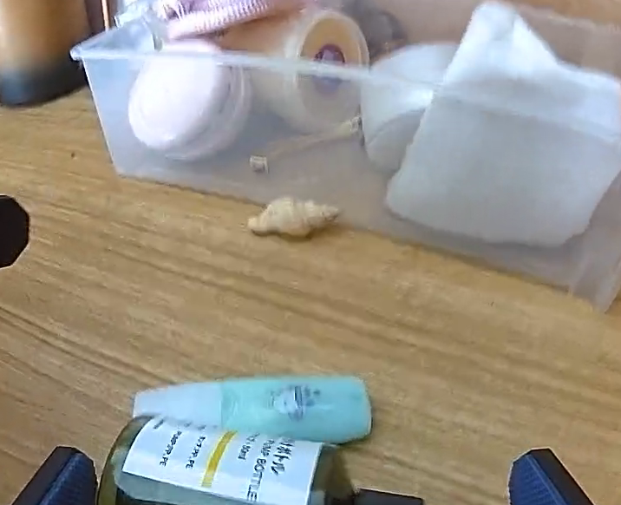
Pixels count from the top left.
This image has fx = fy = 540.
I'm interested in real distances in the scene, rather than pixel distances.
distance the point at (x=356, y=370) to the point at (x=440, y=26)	22.9 cm.
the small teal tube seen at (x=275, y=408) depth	15.2 cm.
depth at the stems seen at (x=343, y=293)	Not in view.
